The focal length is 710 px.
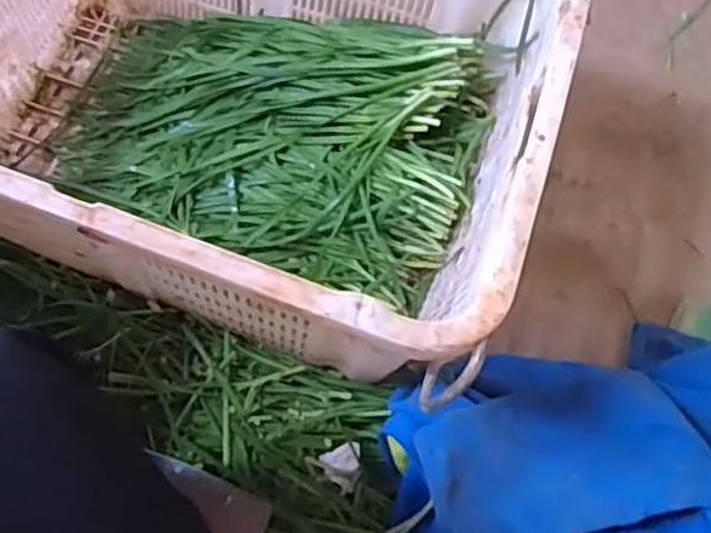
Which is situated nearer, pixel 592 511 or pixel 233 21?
pixel 592 511

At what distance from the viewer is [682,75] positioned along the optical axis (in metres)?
1.081

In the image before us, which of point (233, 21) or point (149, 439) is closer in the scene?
point (149, 439)

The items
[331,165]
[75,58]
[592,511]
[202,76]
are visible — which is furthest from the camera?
[75,58]

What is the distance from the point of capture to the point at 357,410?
32.45 inches

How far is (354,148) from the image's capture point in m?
0.802

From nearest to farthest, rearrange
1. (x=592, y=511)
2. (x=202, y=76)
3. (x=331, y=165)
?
(x=592, y=511), (x=331, y=165), (x=202, y=76)

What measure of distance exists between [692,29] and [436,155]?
1.871ft

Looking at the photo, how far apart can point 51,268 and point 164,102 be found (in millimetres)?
266

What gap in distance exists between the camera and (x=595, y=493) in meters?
0.734

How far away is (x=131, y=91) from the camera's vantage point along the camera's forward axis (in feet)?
3.090

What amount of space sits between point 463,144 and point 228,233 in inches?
11.24

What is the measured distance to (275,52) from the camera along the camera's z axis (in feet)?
2.802

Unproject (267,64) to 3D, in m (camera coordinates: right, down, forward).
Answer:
(-0.110, -0.251, 0.857)

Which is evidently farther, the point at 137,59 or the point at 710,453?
the point at 137,59

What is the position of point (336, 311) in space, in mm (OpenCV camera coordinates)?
(-16, 32, 520)

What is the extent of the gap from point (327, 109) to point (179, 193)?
8.01 inches

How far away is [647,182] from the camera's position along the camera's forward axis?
3.348 ft

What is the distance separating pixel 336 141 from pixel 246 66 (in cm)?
16.3

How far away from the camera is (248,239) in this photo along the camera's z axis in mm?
808

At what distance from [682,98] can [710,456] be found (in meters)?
0.560

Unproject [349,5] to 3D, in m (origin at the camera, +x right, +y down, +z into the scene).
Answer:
(-0.008, -0.334, 0.888)

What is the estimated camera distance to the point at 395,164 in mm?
794
